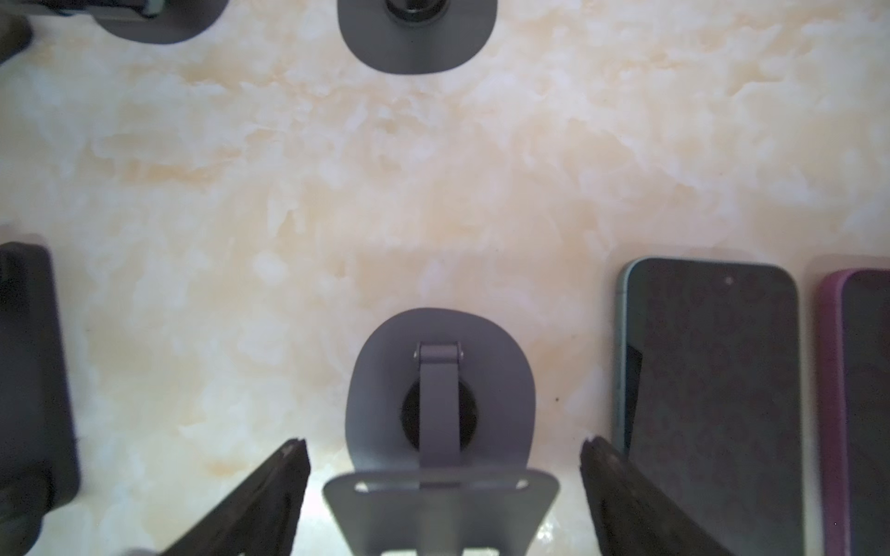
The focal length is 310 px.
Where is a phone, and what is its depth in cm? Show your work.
Location: (709, 342)
Edge pixels: (616, 409), (800, 405)
Size in pixels = √((800 − 616)² + (409 − 405)²) = 184 px
Actual size ≈ 7.3 cm
Depth = focal length × actual size ÷ size in pixels = 310 × 7.3 ÷ 184 = 12.3 cm
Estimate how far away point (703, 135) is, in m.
0.148
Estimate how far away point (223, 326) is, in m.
0.145
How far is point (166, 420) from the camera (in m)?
0.141
